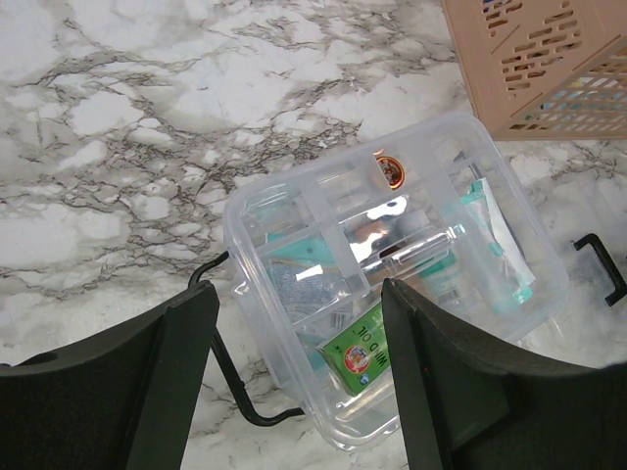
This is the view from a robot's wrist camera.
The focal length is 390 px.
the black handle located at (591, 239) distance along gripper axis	19 centimetres.
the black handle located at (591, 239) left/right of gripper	Right.
